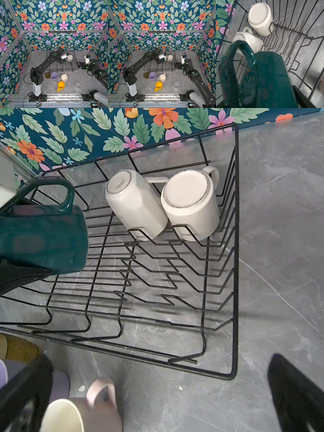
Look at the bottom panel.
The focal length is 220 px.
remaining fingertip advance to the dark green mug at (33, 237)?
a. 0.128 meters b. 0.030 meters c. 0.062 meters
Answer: a. 0.128 meters
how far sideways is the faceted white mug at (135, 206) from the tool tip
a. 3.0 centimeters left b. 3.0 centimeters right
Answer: a. 3.0 centimeters left
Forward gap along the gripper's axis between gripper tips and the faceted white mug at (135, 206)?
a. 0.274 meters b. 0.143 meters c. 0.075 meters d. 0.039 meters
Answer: a. 0.274 meters
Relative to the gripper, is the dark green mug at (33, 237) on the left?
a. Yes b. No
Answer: a. Yes
